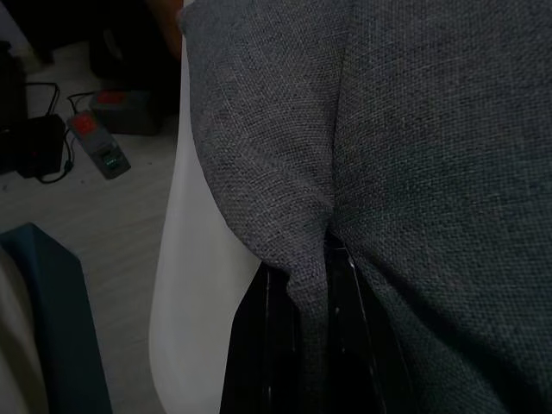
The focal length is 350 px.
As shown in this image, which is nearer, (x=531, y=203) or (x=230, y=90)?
(x=531, y=203)

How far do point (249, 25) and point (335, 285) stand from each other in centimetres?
8.6

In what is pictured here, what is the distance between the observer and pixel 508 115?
0.254ft

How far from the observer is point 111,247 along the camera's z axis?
87.7cm

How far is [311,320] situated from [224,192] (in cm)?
3.6

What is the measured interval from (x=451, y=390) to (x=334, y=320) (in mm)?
30

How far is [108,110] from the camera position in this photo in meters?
0.961

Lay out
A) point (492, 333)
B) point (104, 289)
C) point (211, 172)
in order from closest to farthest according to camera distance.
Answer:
point (492, 333) < point (211, 172) < point (104, 289)

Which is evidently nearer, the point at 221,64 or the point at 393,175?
the point at 393,175

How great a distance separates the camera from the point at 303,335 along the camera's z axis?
7.3 centimetres

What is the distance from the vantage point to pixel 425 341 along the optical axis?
0.080 m

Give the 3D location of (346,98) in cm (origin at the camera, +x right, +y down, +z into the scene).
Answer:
(2.0, -3.1, 10.3)

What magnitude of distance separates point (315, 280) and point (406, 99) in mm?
51

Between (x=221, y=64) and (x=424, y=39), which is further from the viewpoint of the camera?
(x=221, y=64)

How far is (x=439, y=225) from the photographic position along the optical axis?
81mm

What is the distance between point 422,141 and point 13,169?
1180 millimetres

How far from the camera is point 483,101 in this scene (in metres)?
0.080

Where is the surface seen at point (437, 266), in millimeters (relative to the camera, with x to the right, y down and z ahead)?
(35, 14, 79)

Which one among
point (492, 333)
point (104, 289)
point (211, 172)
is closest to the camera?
point (492, 333)

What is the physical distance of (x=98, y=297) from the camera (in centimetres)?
82.3

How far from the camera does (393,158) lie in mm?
91

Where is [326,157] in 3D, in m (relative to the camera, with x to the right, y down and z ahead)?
(0.013, -0.013, 0.101)
